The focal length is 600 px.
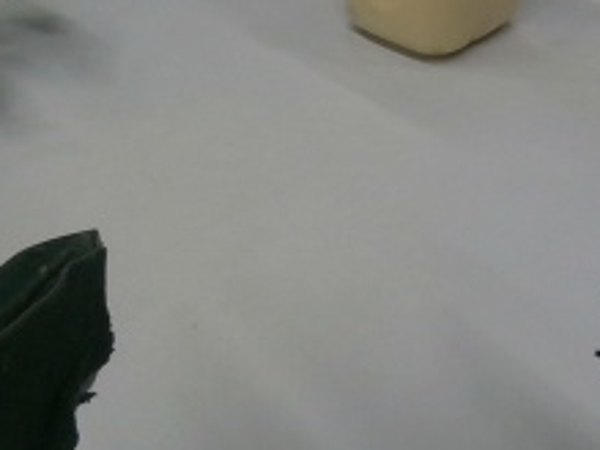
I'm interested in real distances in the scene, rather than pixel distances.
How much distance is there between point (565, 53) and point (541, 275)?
0.551 feet

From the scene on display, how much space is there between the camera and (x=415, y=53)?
13.32 inches

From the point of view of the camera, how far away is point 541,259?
0.223 metres

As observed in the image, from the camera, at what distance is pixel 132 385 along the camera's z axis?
0.643 ft

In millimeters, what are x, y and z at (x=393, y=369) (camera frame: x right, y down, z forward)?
(30, 47, 194)

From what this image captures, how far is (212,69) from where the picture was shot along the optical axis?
0.341 m

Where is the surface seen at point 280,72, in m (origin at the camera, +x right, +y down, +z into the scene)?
(-0.011, -0.085, 0.334)

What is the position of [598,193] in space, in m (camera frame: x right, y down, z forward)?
(0.123, -0.013, 0.246)

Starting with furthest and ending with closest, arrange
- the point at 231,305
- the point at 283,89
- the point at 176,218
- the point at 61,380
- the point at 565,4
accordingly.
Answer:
the point at 565,4 > the point at 283,89 > the point at 176,218 > the point at 231,305 > the point at 61,380

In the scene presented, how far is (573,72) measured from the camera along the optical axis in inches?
12.34

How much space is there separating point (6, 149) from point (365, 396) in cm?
22.1

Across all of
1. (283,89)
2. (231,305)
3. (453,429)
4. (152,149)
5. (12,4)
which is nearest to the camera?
(453,429)

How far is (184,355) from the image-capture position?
0.203m

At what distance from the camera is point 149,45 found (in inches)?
14.48

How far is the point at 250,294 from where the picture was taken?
22.0 centimetres

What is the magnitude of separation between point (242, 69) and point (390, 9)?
88 mm

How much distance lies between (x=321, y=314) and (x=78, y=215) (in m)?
0.120

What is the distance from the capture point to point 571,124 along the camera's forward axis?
282 mm

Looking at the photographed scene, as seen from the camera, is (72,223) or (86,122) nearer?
(72,223)

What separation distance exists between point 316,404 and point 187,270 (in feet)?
0.251

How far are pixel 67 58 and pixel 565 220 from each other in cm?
29.6

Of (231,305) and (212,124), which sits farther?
(212,124)

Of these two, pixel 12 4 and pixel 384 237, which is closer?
pixel 384 237
